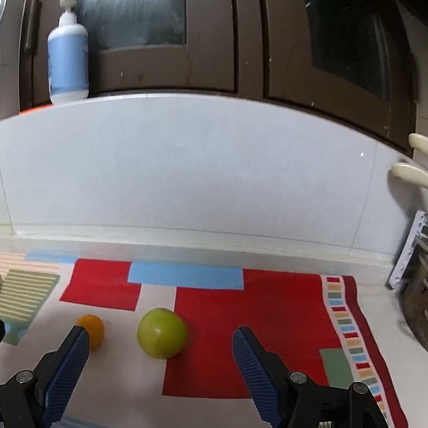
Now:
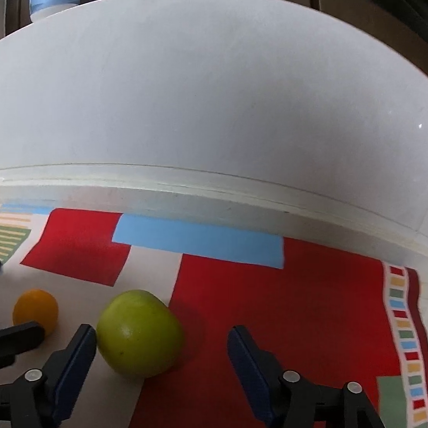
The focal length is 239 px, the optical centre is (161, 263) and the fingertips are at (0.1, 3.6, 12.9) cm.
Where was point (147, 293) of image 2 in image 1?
[165, 309]
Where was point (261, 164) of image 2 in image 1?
[224, 221]
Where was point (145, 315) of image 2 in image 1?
[168, 318]
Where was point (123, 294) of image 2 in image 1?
[151, 310]
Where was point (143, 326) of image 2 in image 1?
[168, 324]
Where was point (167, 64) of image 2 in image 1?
[162, 155]
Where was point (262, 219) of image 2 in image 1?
[227, 258]
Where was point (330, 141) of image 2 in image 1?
[272, 199]
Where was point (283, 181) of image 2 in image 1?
[240, 231]
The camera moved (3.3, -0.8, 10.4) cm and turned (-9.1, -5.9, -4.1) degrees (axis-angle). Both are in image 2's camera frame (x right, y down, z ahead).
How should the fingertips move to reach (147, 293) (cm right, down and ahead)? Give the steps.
Same point in image 1: (165, 309)
Lens distortion: small
Without the rotation = (165, 309) rotated by (9.1, 5.9, 4.1) degrees = (188, 272)
Shift in x = 188 - 147 = 41 px
Pixels from centre = 188 - 161 = 27 px
Depth = (focal length × move right - pixels from centre × move ahead) / shift = (239 × 3.3 - 27 × 10.4) / 41 = (788.7 - 280.8) / 41 = 507.9 / 41 = 12.4 cm
Right of the camera = (x - centre x) × depth / focal length = (147 - 161) × 12.4 / 239 = -0.7 cm
Down from the camera = (y - centre y) × depth / focal length = (293 - 263) × 12.4 / 239 = 1.6 cm
Offset = (right, down, depth) - fingertips = (-0.7, 1.6, 12.4) - (0.1, 3.6, 12.9) = (-0.8, -2.0, -0.5) cm
Would closing now pinch that exact spot? no
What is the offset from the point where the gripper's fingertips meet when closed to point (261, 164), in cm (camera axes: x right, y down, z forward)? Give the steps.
Same point in image 1: (224, 221)
Lens distortion: too large to triangulate
Estimated depth ≈ 19.1 cm
Right of the camera ≈ 9.2 cm
Down from the camera ≈ -9.0 cm
Offset = (right, down, depth) - fingertips = (9.2, -9.0, 19.1) - (0.1, 3.6, 12.9) = (9.1, -12.6, 6.2) cm
Would closing now pinch that exact spot? no
